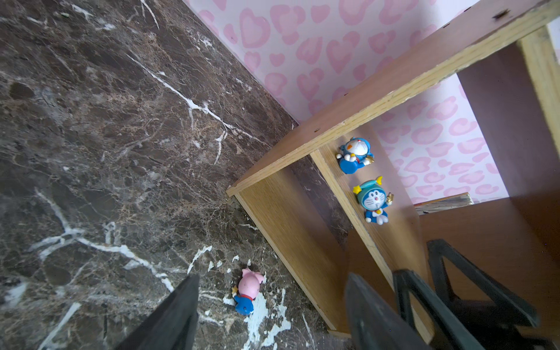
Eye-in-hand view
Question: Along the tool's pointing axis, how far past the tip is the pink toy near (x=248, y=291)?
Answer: Estimated 0.11 m.

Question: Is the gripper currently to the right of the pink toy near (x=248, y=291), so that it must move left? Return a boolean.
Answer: true

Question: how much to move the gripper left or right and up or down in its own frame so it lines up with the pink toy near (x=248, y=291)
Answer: Move the gripper 0.03 m left and 0.16 m down.

